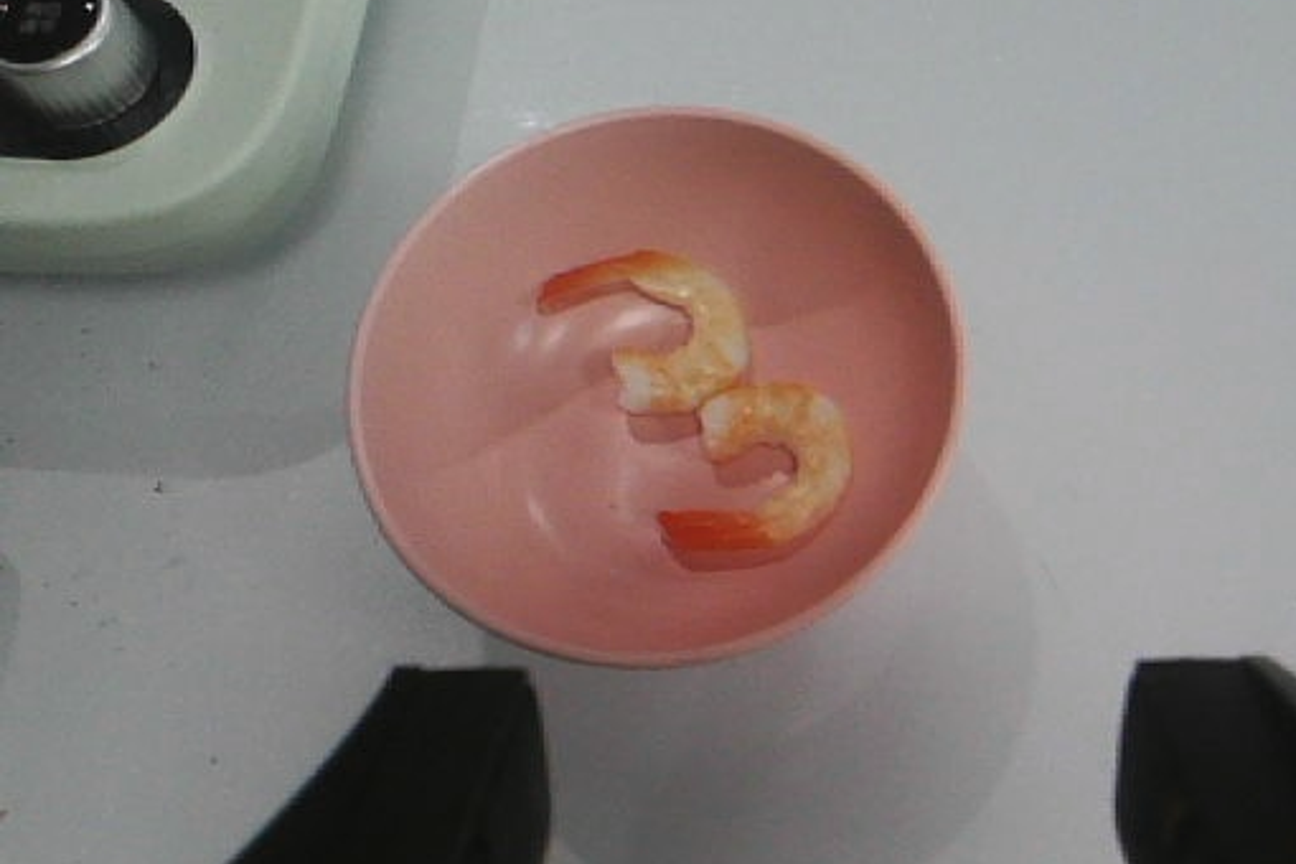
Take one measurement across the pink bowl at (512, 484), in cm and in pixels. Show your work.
Actual size ≈ 13.2 cm
Edges: (351, 387), (961, 387)
Apparent size = 961 - 351 = 610 px
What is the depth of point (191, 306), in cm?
34.8
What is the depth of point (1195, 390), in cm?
33.5
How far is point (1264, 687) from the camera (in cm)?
10.6
